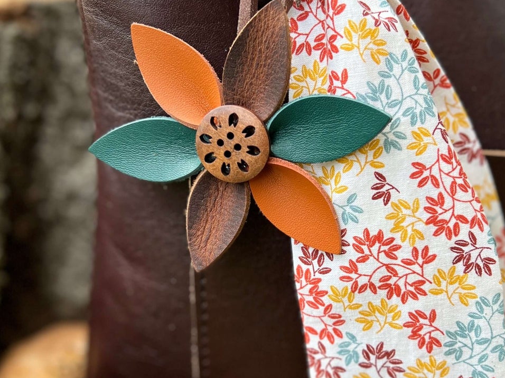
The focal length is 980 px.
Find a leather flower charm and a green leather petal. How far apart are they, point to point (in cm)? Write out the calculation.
Leather flower charm: pixel (239, 136), depth ≈ 35.5 cm
Green leather petal: pixel (323, 128), depth ≈ 35.7 cm
Offset across the image ≈ 3.1 cm
Depth offset = 35.7 − 35.5 = 0.2 cm
Distance = √(offset across the image² + depth offset²) = √(3.1² + 0.2²) = 3.1 cm
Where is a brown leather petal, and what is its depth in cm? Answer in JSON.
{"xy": [260, 63], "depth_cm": 35.4}
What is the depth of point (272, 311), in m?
0.44
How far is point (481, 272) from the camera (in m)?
0.38
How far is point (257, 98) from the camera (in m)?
0.36
